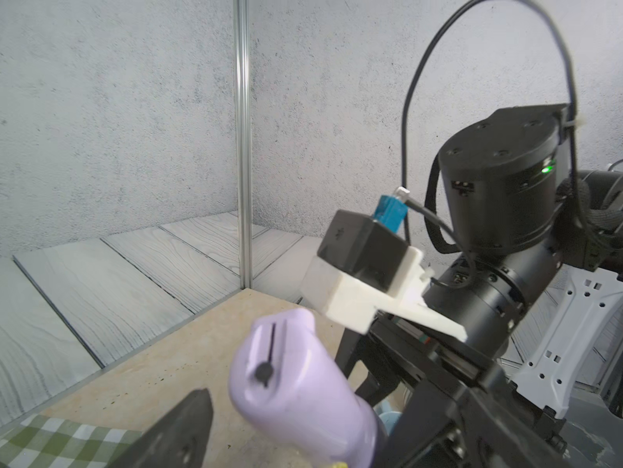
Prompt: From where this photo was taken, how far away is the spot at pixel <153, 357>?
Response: 57.7cm or so.

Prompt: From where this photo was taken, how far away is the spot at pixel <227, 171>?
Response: 81.5cm or so.

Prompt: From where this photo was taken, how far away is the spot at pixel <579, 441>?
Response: 43.7cm or so.

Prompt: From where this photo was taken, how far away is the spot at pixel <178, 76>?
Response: 63.8cm or so.

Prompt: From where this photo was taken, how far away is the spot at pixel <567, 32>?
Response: 49.1cm or so.

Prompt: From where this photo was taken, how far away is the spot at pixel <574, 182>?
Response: 15.2cm or so.

